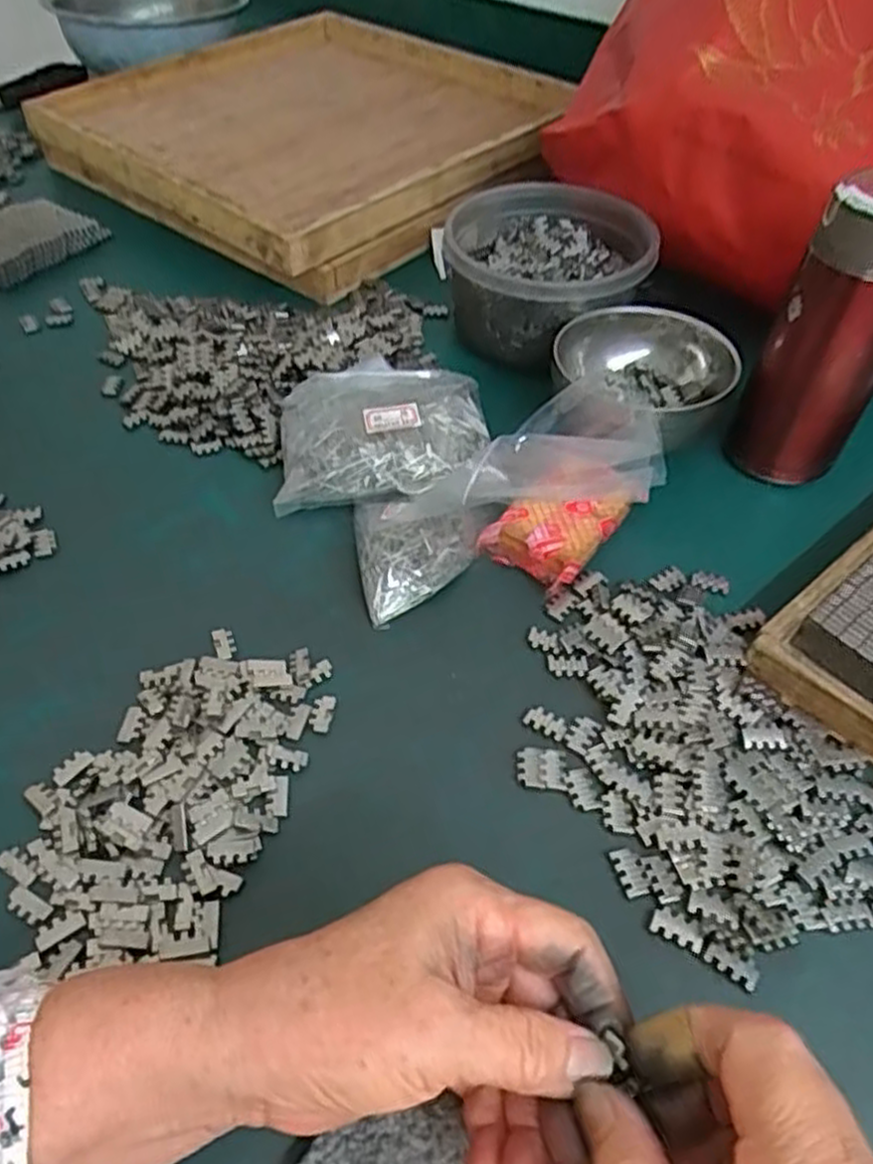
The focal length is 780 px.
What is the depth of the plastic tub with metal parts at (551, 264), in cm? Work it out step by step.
Edge pixels: (442, 257), (659, 257)
Physical size: about 15.7 cm
Size in the image = 659 - 442 = 217 px
Distance from the camera = focal length * physical size / size in the image = 780 * 15.7 / 217 = 56.4 cm
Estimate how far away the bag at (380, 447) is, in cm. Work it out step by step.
Edge pixels: (281, 446), (483, 412)
Physical size: about 13.0 cm
Size in the image = sqrt((483 - 281)^2 + (446 - 412)^2) = 205 px
Distance from the camera = focal length * physical size / size in the image = 780 * 13.0 / 205 = 49.5 cm
